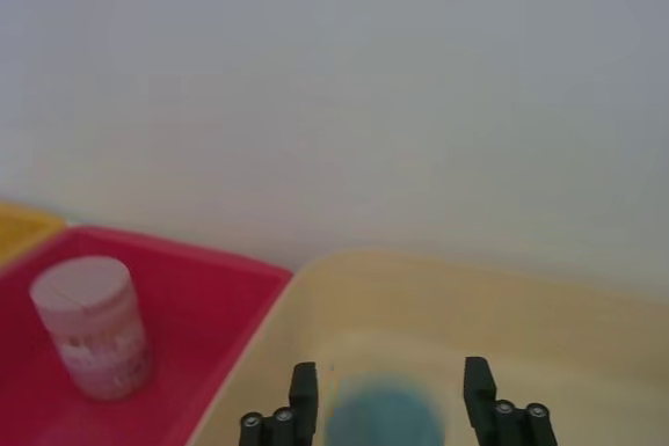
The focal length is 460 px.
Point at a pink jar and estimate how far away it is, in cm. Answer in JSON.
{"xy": [84, 298], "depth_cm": 24.8}
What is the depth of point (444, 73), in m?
0.307
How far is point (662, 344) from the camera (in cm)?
32.2
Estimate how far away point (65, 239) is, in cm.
31.5
